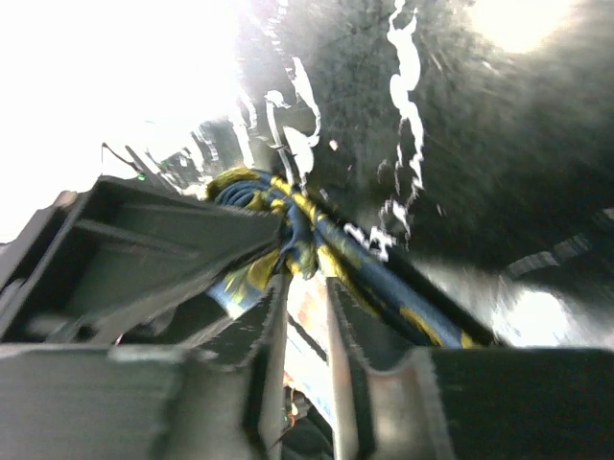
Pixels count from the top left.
What's the range from the camera to point (342, 62)?
Options: 8.8 centimeters | 13.2 centimeters | 5.9 centimeters
8.8 centimeters

What's the depth of point (101, 200) in this frame?
Options: 30.7 centimeters | 15.5 centimeters
15.5 centimeters

Along the viewing direction, how far away is point (178, 27)?
Options: 41.7 centimeters | 25.2 centimeters | 69.2 centimeters | 15.2 centimeters
15.2 centimeters

